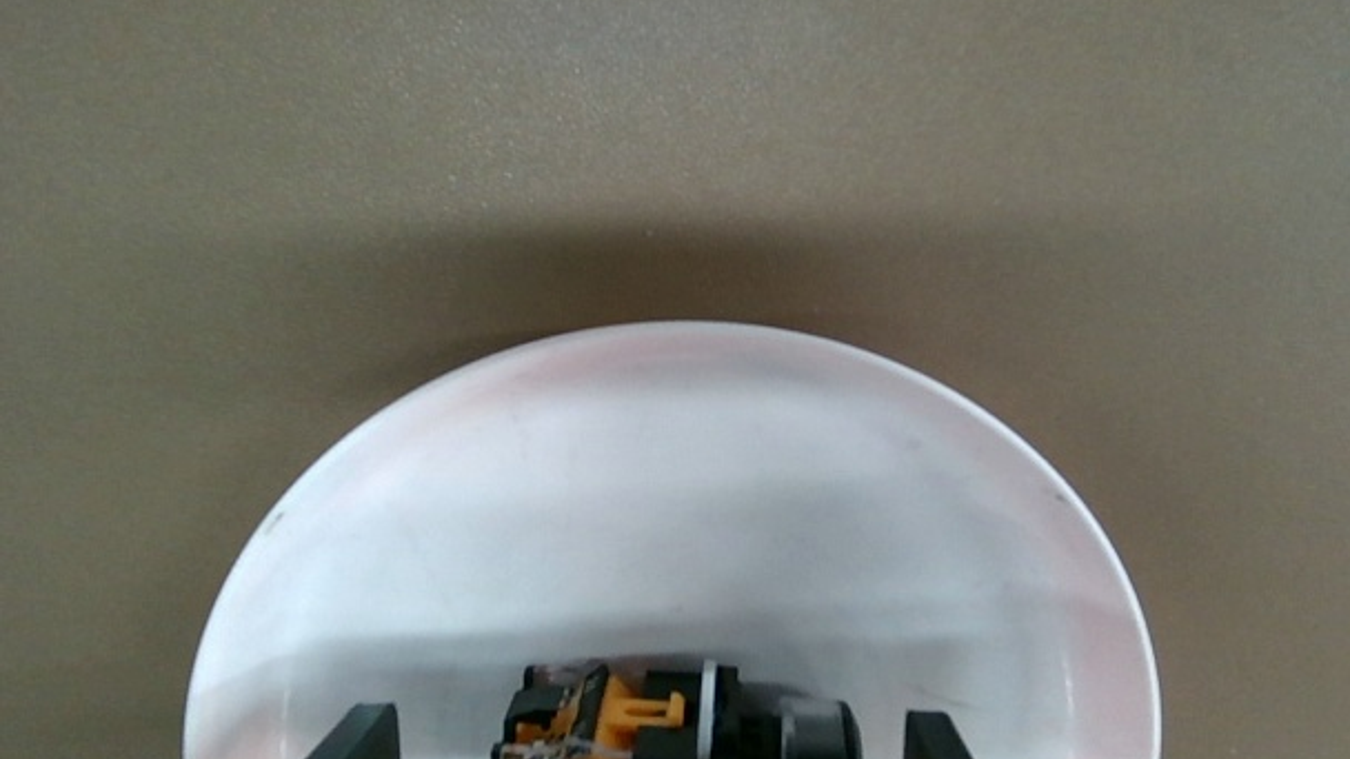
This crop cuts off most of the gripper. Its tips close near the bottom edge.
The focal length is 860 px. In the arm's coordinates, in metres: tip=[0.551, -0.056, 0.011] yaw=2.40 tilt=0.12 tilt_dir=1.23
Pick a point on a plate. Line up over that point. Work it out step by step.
Plate: pixel (767, 502)
Where the gripper would land: (659, 731)
Gap right in the picture ≈ 0.022 m
Gap up in the picture ≈ 0.042 m
Picture right, in the arm's axes = (cos(yaw), sin(yaw)) = (cos(2.40), sin(2.40)) = (-0.737, 0.675)
Picture up, in the arm's axes = (-sin(yaw), cos(yaw)) = (-0.675, -0.737)
Move = gap right * picture right + gap up * picture up = 0.022 * (-0.737, 0.675) + 0.042 * (-0.675, -0.737) = (-0.045, -0.016) m
Goal = tip + move = (0.551, -0.056) + (-0.045, -0.016) = (0.506, -0.072) m
Length of the move = sqrt((-0.045)^2 + (-0.016)^2) = 0.048 m
Lined up already (within 0.02 m)? 0.048 >= 0.02, so no
